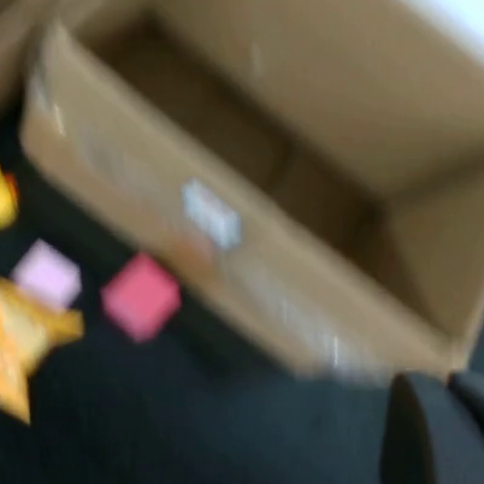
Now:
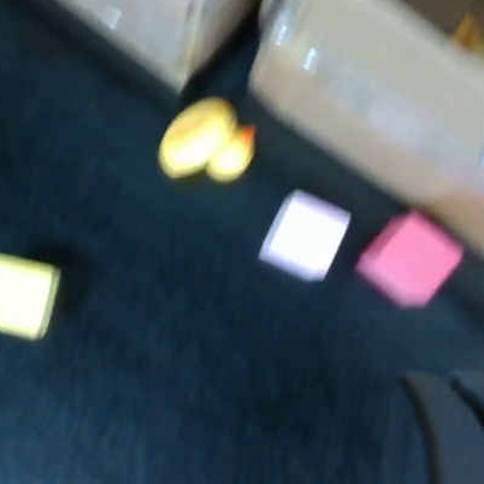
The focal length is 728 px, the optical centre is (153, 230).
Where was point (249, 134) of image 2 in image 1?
[10, 183]
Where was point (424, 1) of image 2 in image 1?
[162, 94]
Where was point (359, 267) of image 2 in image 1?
[101, 303]
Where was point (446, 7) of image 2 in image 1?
[178, 101]
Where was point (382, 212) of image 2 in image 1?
[121, 256]
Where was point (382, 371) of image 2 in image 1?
[115, 396]
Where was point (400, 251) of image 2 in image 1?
[131, 289]
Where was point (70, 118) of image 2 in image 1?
out of view
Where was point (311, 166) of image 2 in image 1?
[65, 218]
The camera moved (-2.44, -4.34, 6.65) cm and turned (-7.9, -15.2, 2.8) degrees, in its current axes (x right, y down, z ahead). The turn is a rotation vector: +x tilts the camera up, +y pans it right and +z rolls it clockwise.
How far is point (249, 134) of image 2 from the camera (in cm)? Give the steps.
In image 1: (10, 183)
Lens distortion: small
Corrected for the turn = (10, 183) rotated by (7.9, 15.2, -2.8) degrees = (200, 84)
Disparity in y = 84 - 134 = -50 px
Pixels from centre = 84 - 230 = -146 px
Depth = (focal length × move down - pixels from centre × move ahead) / disparity = (728 × (-4.34) - (-146) × 6.65) / (-50) = (-3159.52 - (-970.9)) / (-50) = -2188.62 / (-50) = 43.8 cm
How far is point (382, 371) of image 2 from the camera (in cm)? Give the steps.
In image 1: (115, 396)
Lens distortion: small
Corrected for the turn = (115, 396) rotated by (7.9, 15.2, -2.8) degrees = (315, 292)
Disparity in y = 292 - 371 = -79 px
Pixels from centre = 292 - 230 = 62 px
Depth = (focal length × move down - pixels from centre × move ahead) / disparity = (728 × (-4.34) - 62 × 6.65) / (-79) = (-3159.52 - 412.3) / (-79) = -3571.82 / (-79) = 45.2 cm
